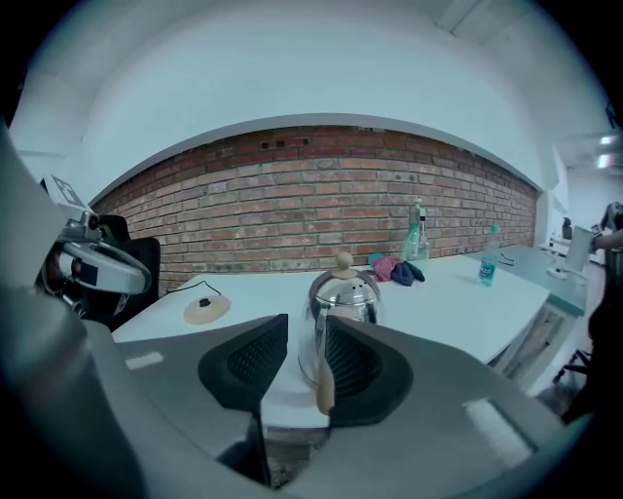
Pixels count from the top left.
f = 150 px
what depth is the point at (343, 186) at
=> approx. 65.3 centimeters
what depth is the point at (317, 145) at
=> approx. 61.8 centimeters
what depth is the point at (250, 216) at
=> approx. 67.9 centimeters
